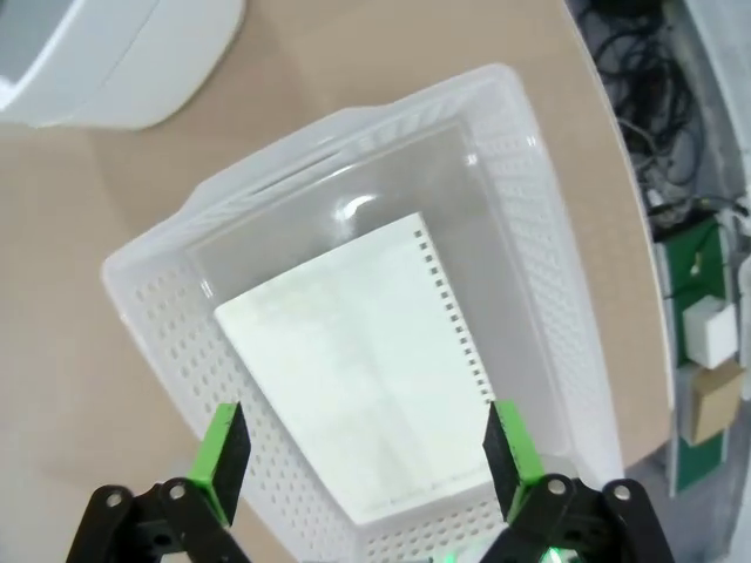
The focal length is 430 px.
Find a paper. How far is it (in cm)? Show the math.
Location: (356, 346)
Opposite edges: (283, 422), (471, 338)
Apparent size = √((471 - 283)² + (422 - 338)²) = 206 px
True size ≈ 14.1 cm
Distance = focal length × true size / apparent size = 430 × 14.1 / 206 = 29.4 cm
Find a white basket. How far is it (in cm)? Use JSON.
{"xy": [168, 280], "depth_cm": 22.4}
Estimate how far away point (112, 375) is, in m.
0.28
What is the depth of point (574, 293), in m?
0.19
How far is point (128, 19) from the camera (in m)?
0.12
